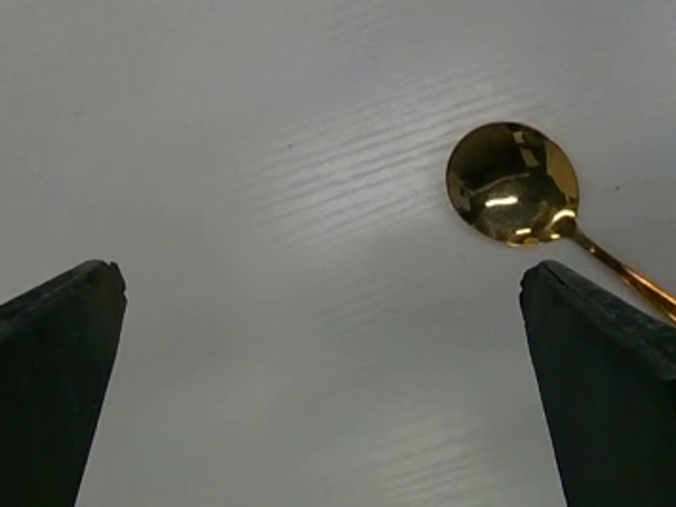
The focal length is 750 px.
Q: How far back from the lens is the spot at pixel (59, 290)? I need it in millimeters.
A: 123
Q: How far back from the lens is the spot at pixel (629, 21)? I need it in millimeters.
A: 242
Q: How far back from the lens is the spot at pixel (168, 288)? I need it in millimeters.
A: 293
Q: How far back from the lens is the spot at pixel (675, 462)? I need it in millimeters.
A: 83
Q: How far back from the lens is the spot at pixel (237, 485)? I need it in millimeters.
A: 294
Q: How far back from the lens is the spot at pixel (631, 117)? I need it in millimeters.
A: 246
